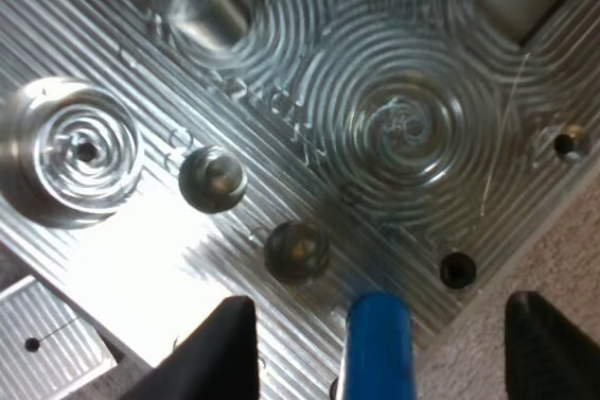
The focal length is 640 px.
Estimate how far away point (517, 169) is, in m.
0.182
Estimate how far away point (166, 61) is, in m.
0.174
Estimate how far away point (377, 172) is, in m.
0.180
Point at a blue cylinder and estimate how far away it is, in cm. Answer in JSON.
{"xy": [377, 367], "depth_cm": 14.2}
